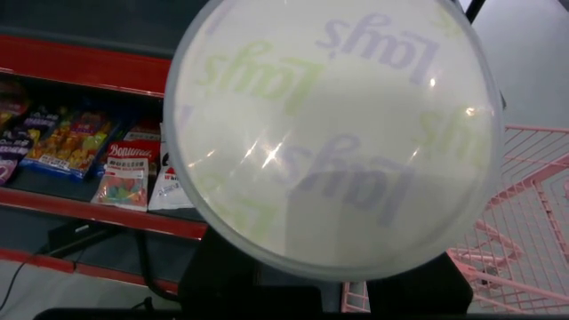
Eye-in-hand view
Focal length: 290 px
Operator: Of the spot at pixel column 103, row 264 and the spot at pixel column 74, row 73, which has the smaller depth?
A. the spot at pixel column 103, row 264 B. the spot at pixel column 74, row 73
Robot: B
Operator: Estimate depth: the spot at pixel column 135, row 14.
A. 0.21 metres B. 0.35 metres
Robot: B
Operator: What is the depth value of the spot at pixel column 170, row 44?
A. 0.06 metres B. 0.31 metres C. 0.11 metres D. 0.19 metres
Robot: B
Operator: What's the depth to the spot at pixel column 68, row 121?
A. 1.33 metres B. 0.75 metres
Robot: B
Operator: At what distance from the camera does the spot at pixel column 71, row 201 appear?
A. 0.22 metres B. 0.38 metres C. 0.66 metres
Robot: C
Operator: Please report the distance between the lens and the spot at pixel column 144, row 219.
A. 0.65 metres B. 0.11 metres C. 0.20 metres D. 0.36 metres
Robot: A
